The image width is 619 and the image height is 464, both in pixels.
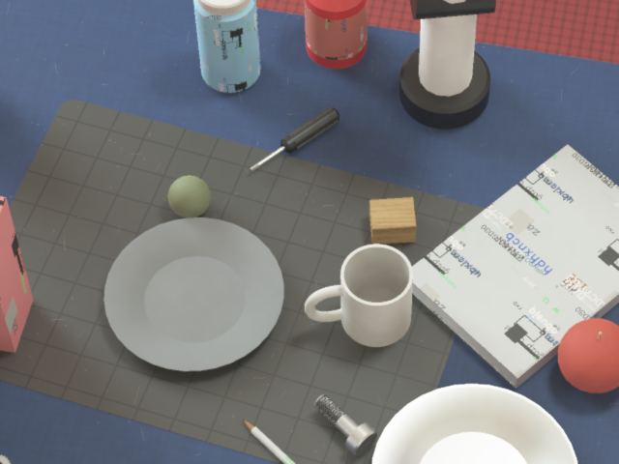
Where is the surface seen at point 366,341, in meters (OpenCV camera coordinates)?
(0.055, 0.106, 1.899)

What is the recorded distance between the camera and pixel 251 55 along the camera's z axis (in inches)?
80.23

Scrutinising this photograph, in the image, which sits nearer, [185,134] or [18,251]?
[18,251]

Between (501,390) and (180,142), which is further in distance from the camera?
(180,142)

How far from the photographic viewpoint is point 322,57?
6.831 ft

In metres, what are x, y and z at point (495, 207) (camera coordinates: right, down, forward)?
(0.186, -0.025, 1.966)

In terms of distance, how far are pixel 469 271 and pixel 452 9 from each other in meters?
0.255

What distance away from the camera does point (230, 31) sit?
6.518 feet

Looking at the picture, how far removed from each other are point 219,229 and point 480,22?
4.324 feet

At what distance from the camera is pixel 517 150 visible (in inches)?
79.91

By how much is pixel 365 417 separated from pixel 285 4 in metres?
1.462

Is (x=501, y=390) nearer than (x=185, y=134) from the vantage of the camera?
Yes

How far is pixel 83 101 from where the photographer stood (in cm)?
207.5

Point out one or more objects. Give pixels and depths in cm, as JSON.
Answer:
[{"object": "block", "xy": [393, 220], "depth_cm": 195.0}, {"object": "screwdriver", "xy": [305, 133], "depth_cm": 202.4}]

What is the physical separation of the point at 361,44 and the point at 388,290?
29.4 cm

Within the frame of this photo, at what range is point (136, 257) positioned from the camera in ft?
6.401

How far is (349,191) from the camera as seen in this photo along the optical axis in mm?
2005

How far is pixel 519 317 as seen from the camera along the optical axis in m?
1.895
